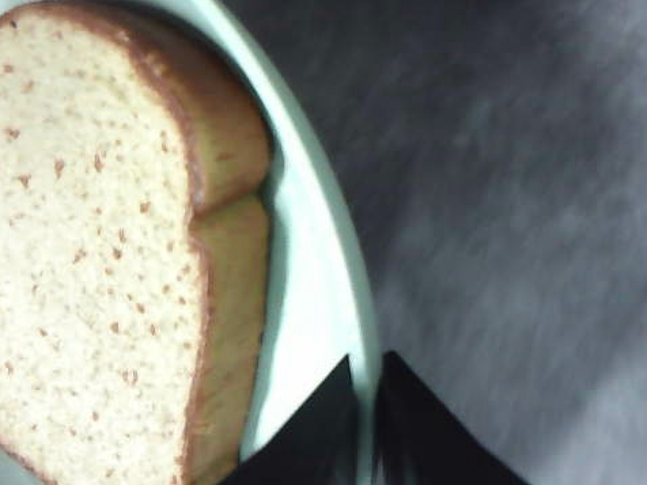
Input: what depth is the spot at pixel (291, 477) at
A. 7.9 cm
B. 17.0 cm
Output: A
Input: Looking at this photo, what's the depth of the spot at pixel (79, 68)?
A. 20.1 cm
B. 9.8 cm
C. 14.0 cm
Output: C
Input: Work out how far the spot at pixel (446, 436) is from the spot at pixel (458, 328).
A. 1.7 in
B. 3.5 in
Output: B
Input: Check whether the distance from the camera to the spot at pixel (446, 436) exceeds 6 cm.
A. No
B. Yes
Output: B
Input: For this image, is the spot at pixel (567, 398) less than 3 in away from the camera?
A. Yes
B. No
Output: B
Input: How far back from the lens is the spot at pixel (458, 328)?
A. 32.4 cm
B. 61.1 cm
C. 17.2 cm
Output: C
